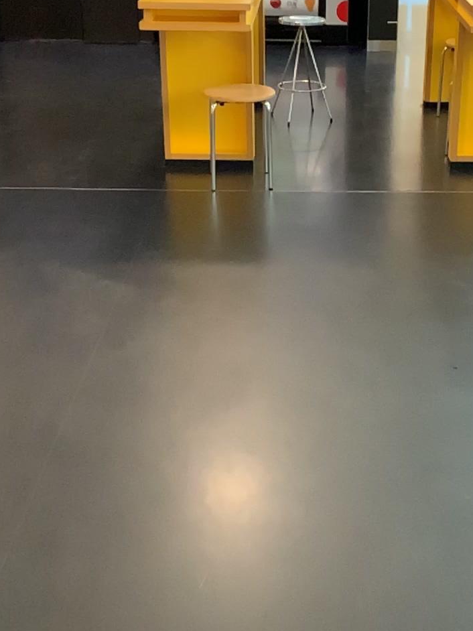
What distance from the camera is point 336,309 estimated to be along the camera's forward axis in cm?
384

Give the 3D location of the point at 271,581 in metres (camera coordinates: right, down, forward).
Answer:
(0.08, 0.61, 2.47)

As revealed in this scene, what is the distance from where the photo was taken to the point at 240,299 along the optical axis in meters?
3.94

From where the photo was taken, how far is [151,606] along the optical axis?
7.89 ft

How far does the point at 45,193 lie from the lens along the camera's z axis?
5030mm

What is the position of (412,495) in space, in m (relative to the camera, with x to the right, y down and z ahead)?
(0.45, 0.47, 2.76)

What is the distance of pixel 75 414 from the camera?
10.4 feet

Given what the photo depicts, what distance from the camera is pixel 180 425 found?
123 inches

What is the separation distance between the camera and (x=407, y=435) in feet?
9.96

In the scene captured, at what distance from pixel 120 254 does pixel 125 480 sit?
165 cm

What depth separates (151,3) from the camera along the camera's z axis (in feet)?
16.1

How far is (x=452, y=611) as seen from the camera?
234cm

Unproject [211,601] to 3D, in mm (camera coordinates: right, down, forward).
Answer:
(-54, 632, 2414)
